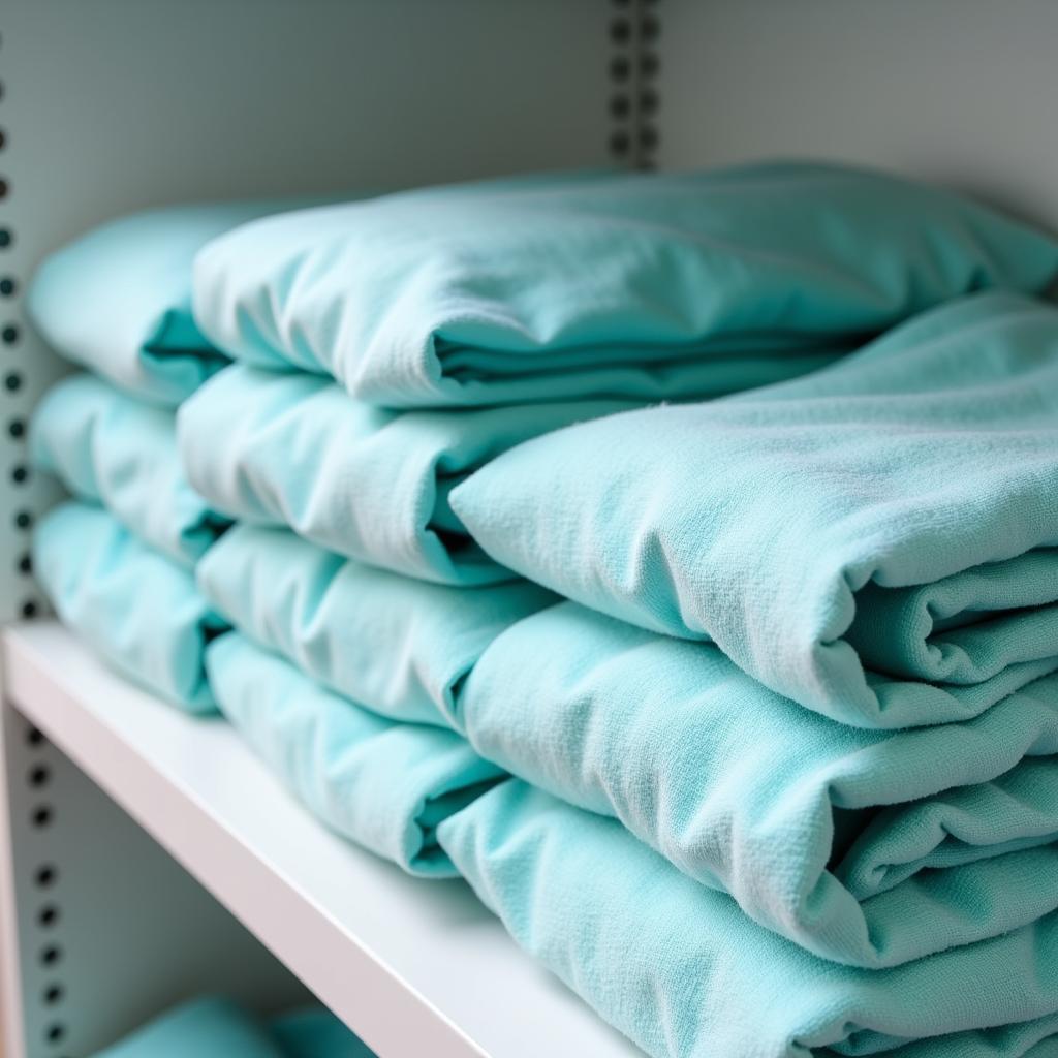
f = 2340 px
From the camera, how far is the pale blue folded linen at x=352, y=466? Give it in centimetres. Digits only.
133.4
